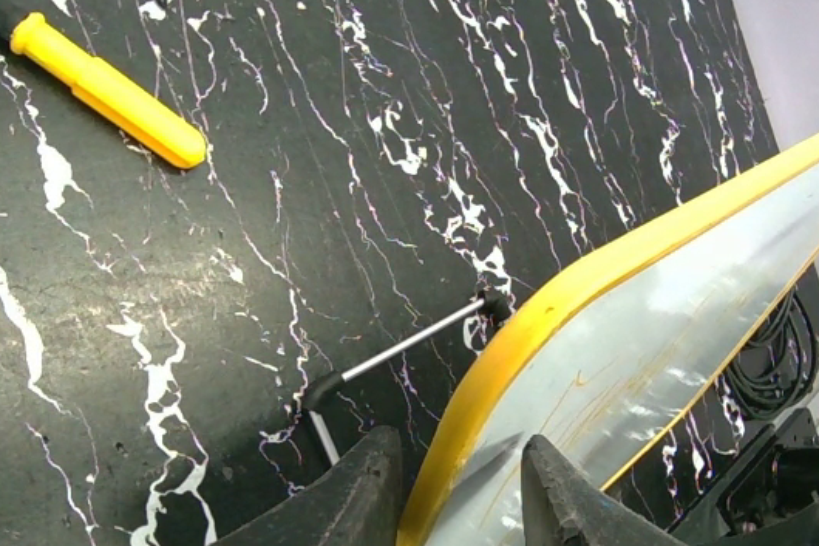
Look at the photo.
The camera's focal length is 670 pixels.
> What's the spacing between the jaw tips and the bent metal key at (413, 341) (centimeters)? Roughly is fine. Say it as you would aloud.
Twenty-four centimetres.
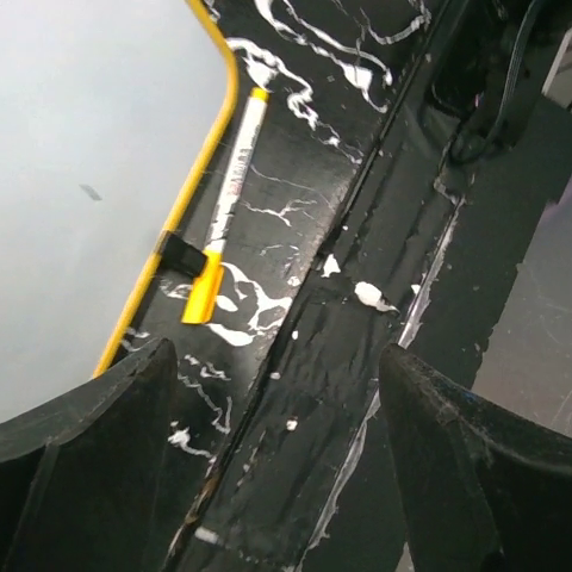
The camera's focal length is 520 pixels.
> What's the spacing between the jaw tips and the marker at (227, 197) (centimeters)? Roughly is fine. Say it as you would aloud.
Seventeen centimetres.
